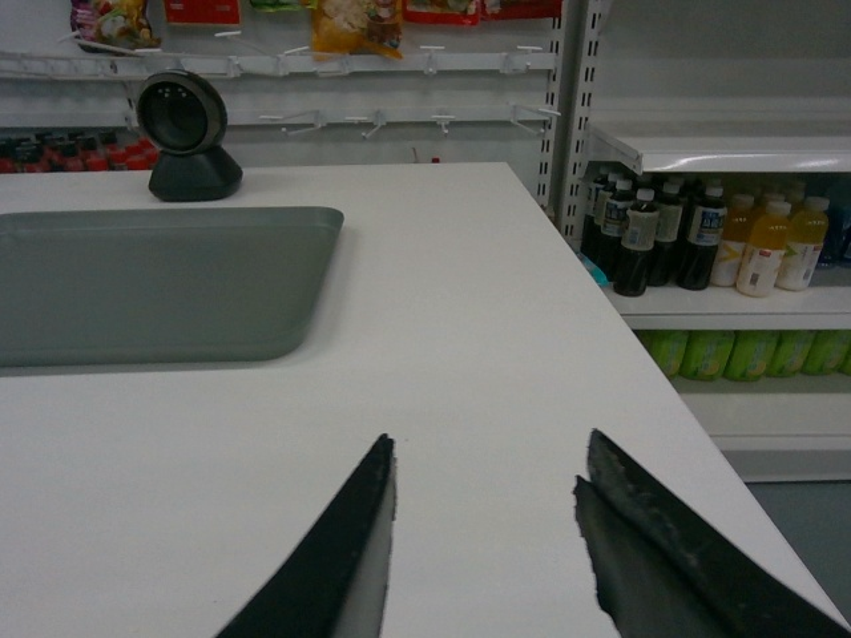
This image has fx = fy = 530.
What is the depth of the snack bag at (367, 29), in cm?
107.8
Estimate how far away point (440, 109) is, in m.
1.15
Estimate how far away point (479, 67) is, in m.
1.10
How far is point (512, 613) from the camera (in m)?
0.19
